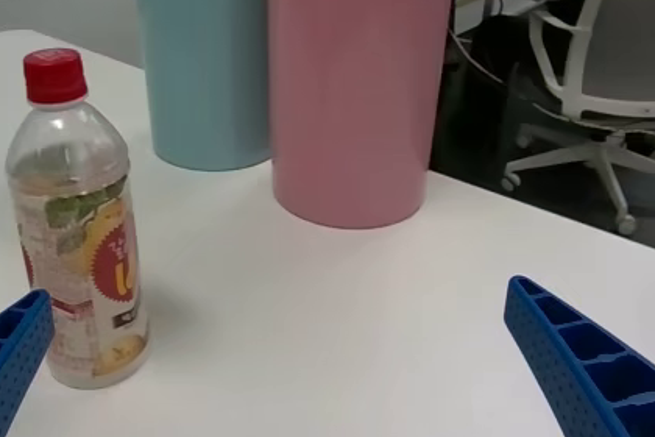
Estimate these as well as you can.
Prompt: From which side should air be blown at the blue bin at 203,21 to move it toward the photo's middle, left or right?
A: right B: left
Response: B: left

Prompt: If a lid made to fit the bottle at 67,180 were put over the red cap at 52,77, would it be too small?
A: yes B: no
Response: B: no

